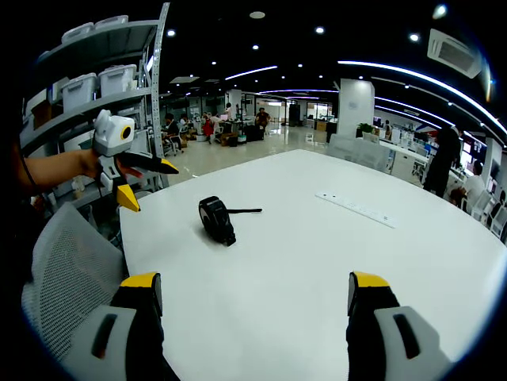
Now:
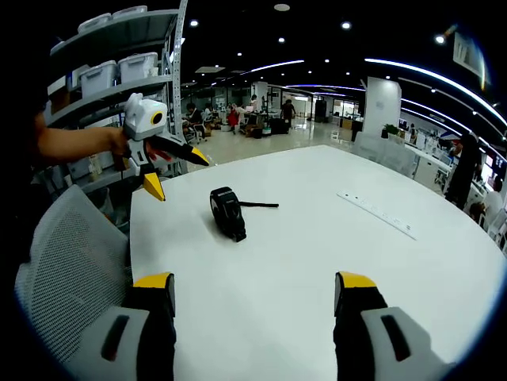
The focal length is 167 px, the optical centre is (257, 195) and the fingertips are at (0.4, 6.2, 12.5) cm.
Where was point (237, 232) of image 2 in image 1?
[227, 237]
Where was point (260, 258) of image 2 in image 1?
[250, 259]
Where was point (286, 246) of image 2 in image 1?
[273, 247]
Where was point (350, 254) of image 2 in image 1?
[336, 251]
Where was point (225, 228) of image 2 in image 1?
[215, 235]
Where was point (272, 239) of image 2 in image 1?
[259, 241]
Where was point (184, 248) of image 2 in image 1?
[178, 256]
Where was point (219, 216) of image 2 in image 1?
[209, 224]
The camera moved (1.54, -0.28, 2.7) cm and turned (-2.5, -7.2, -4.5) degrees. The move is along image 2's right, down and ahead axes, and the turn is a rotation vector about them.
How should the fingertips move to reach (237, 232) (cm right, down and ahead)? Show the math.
In image 1: (227, 237)
Lens distortion: small
Without the rotation = (227, 237) rotated by (2.5, 7.2, 4.5) degrees = (246, 227)
Parallax in x = 246 − 237 = 9 px, too small to triangulate
Estimated depth ≈ 33.1 cm
Right of the camera = (x − centre x) × depth / focal length = (237 − 257) × 33.1 / 167 = -4.0 cm
Down from the camera = (y − centre y) × depth / focal length = (232 − 195) × 33.1 / 167 = 7.3 cm
Offset = (right, down, depth) − fingertips = (-4.0, 7.3, 33.1) − (0.4, 6.2, 12.5) = (-4.4, 1.1, 20.6) cm
Is that point where the fingertips would close? no
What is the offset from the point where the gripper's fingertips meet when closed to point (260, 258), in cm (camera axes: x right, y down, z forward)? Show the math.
In image 1: (250, 259)
Lens distortion: small
Without the rotation = (250, 259) rotated by (2.5, 7.2, 4.5) degrees = (266, 251)
Parallax in y = 251 − 258 = -7 px, too small to triangulate
Estimated depth ≈ 29.6 cm
Right of the camera ≈ 0.5 cm
Down from the camera ≈ 11.6 cm
Offset = (right, down, depth) − fingertips = (0.5, 11.6, 29.6) − (0.4, 6.2, 12.5) = (0.1, 5.4, 17.1) cm
Is that point where the fingertips would close? no
